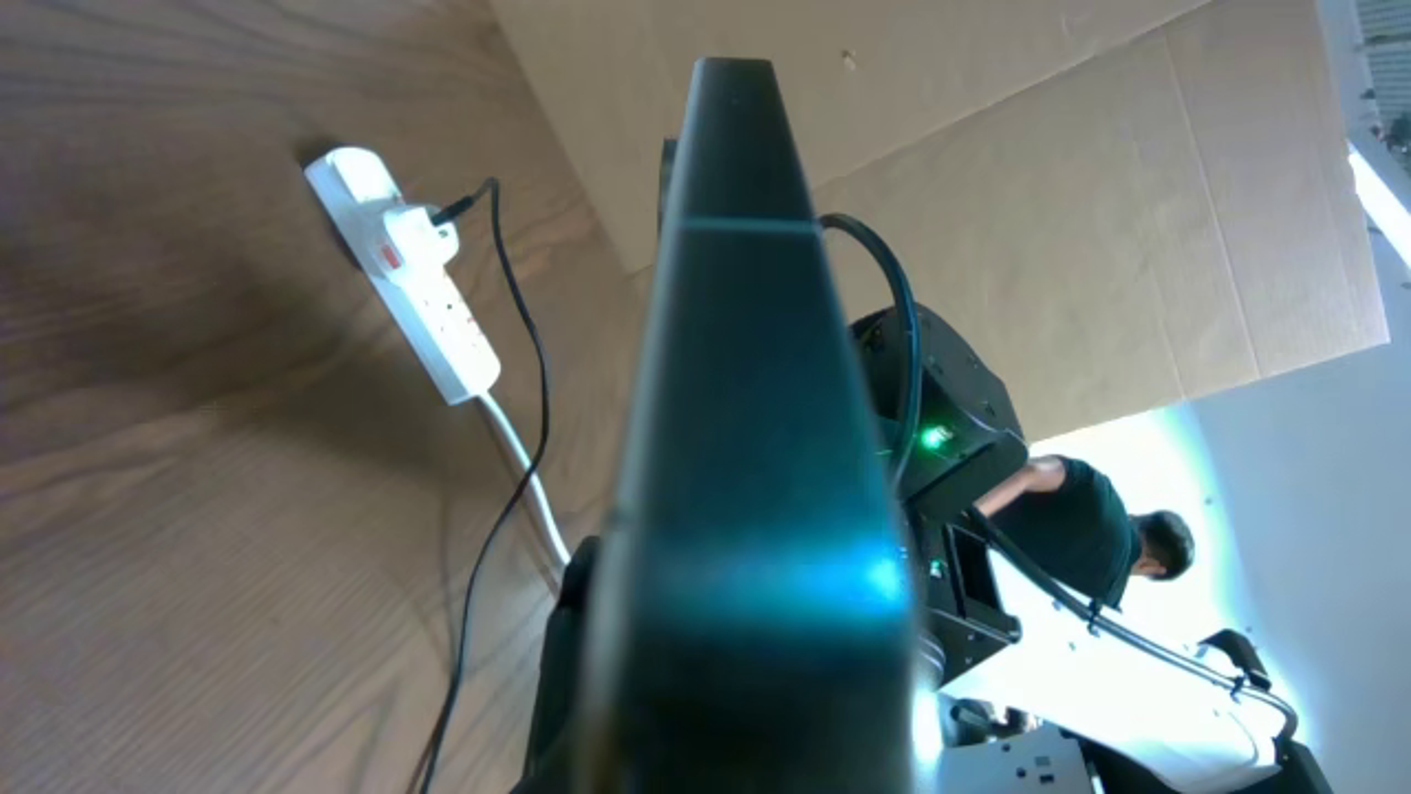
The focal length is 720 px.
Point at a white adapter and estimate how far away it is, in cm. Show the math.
Pixel: (404, 250)
Endpoints: (345, 148), (493, 383)
Apparent span = √((493 - 345)² + (383 - 148)²) = 278 px
Real span ≈ 20.3 cm
Depth = focal length · real span / apparent span = 720 · 20.3 / 278 = 52.6 cm
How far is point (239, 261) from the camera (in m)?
0.44
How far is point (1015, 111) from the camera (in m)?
0.77
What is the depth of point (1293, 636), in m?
3.42
